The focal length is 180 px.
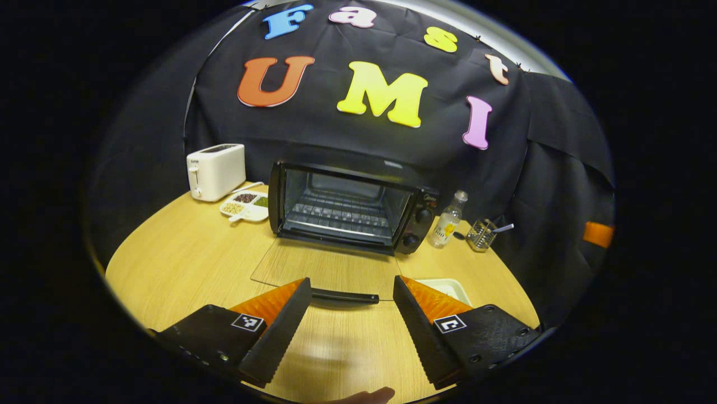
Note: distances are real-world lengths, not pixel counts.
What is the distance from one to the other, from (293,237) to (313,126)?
47.5cm

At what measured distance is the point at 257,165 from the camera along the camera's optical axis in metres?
0.637

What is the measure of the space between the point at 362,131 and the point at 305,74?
363 millimetres

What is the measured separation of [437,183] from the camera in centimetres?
71.5

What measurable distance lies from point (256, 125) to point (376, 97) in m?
0.485

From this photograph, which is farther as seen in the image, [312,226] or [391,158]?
[391,158]

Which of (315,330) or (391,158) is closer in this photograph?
(315,330)

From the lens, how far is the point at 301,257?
345mm

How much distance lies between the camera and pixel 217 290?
7.92 inches

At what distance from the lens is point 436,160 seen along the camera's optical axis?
0.673 m

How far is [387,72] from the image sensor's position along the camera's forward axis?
0.517 m

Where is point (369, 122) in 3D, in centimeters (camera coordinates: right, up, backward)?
(5.2, 35.8, -61.3)

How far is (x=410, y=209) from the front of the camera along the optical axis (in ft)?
1.116

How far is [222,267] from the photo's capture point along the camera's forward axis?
25.2cm

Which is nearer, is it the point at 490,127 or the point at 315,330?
the point at 315,330

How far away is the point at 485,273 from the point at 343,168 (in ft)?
1.749

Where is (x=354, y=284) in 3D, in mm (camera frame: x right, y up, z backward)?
(-4, -170, -311)

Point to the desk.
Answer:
[185,263]
